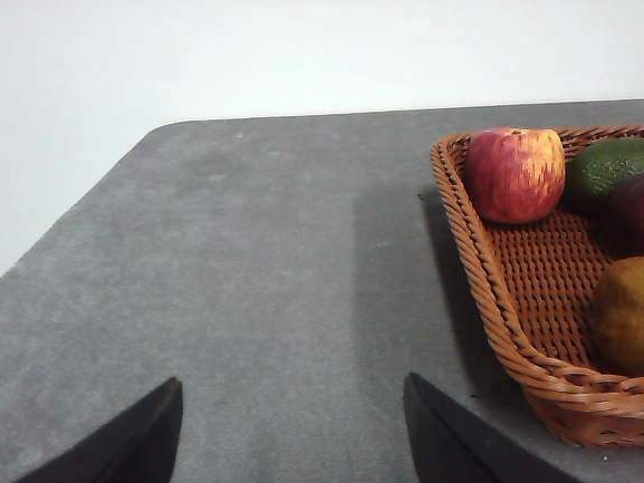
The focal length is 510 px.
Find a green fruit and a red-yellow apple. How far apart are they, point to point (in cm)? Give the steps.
Green fruit: pixel (607, 162), depth ≈ 36.4 cm
Red-yellow apple: pixel (513, 183), depth ≈ 35.5 cm
Offset across the image ≈ 7.3 cm
Depth offset = 36.4 - 35.5 = 0.9 cm
Distance = √(offset across the image² + depth offset²) = √(7.3² + 0.9²) = 7.4 cm
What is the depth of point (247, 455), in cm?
24.6
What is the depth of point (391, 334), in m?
0.31
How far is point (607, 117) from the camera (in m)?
0.61
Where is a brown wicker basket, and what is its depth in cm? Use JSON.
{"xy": [534, 272], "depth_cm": 33.6}
